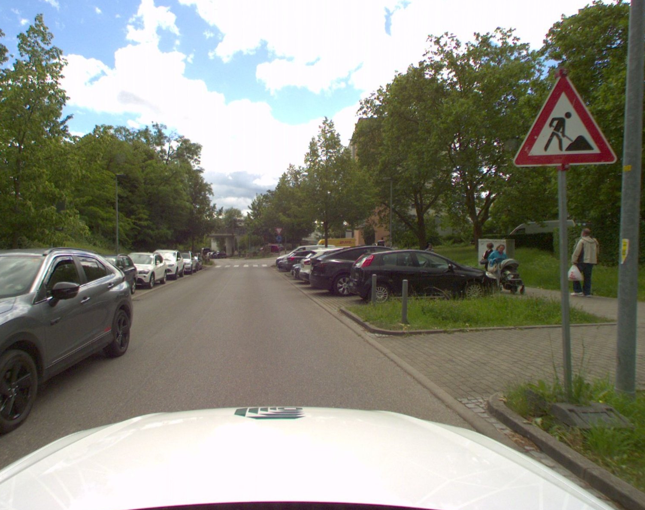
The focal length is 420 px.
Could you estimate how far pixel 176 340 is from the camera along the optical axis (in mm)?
6985

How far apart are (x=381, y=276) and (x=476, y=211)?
3308 centimetres

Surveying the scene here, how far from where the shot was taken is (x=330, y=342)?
696cm

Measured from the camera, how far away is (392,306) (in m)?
9.07

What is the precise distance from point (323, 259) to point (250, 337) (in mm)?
6660

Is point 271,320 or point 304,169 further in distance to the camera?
point 304,169

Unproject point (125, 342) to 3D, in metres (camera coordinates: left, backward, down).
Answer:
(3.15, -6.23, 1.38)

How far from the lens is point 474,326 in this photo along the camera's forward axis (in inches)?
309

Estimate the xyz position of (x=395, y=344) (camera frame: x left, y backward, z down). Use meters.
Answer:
(-1.07, -6.69, 1.37)

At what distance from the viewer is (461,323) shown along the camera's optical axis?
26.8ft

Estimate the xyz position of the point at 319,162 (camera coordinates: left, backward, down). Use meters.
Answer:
(0.31, -23.73, -5.16)

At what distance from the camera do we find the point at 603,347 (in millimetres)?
6410

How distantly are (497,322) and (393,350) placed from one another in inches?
106

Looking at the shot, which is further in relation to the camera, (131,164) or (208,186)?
(208,186)

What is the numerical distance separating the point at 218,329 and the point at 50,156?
18.7 ft

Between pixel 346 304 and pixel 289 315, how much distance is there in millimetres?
2316

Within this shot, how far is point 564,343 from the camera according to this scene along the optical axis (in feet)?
22.1

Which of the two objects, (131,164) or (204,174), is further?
(204,174)

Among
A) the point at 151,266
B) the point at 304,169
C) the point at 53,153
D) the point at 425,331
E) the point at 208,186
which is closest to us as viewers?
the point at 425,331

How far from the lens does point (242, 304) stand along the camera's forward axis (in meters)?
12.1

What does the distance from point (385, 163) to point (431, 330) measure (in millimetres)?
31761

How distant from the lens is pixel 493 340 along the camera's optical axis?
271 inches

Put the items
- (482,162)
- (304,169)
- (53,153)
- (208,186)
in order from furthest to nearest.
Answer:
(208,186)
(482,162)
(304,169)
(53,153)
